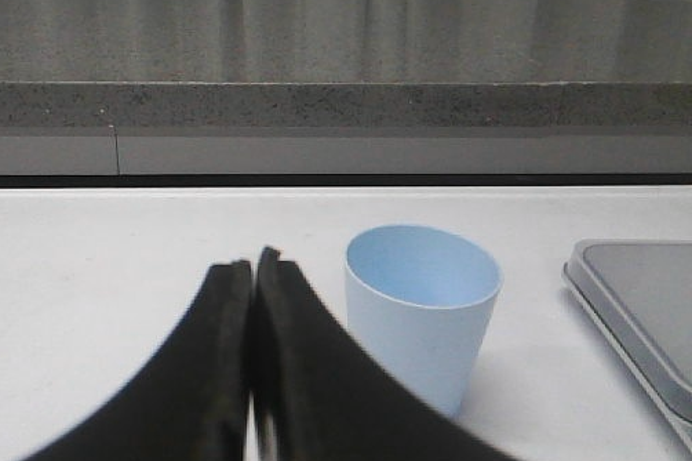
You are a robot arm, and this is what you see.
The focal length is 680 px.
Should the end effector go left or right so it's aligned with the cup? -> right
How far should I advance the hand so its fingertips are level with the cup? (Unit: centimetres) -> about 22.8 centimeters
